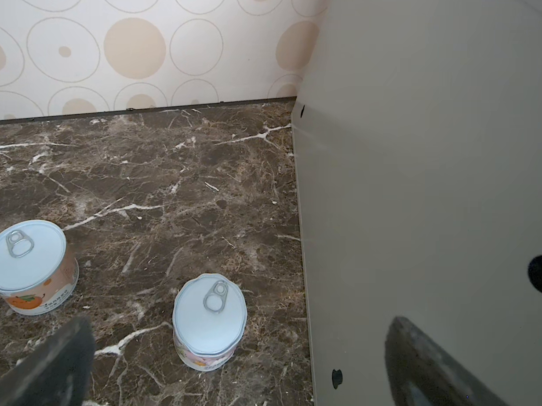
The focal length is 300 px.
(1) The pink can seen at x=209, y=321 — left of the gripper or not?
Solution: yes
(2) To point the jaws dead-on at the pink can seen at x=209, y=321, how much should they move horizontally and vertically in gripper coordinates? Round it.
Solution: 1 inch left, 7 inches down
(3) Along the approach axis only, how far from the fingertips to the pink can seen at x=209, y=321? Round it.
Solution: about 5 inches
